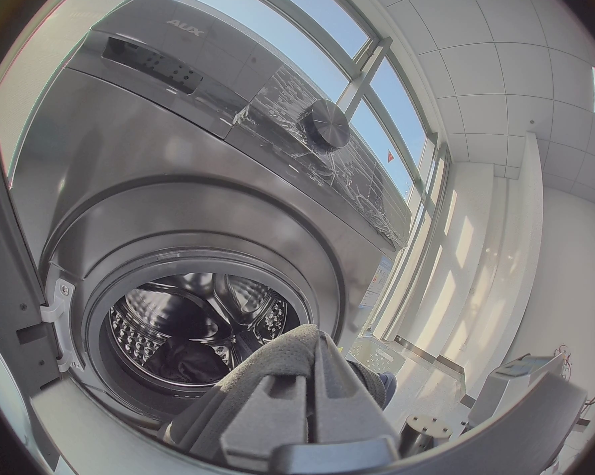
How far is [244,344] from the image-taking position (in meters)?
0.443

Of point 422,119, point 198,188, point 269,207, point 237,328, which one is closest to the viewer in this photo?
point 198,188

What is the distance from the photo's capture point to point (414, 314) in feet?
6.072

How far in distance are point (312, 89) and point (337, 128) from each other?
0.059 metres

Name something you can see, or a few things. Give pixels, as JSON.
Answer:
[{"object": "cloth", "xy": [279, 355]}]

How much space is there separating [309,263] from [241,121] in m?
0.180

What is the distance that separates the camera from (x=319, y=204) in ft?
0.659

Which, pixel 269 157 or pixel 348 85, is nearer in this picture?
pixel 269 157

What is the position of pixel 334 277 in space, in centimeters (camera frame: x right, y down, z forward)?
(5.6, 6.1, 25.5)

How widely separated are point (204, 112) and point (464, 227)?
9.138ft

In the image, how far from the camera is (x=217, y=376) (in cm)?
28.7

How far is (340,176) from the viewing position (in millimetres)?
198

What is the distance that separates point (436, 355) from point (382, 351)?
1668 millimetres

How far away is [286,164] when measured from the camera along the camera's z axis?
0.547 feet

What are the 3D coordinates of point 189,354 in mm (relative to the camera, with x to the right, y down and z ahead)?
(-243, 258, 302)

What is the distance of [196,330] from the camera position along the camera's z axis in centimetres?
44.9

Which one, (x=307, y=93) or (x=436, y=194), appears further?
(x=436, y=194)

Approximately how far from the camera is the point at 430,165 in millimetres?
1778
